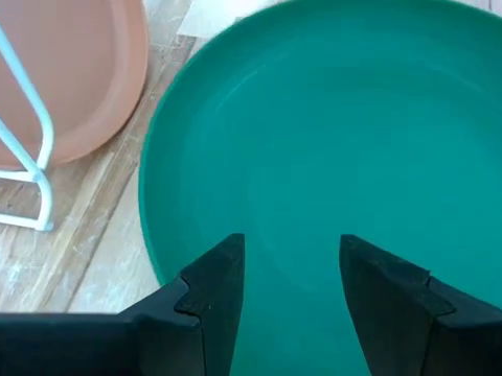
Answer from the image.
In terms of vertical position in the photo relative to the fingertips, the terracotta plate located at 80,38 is further up.
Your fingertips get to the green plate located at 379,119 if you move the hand 3 in to the right, 1 in up and 5 in forward.
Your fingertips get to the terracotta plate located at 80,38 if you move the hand 5 in to the left, 3 in up and 6 in forward.
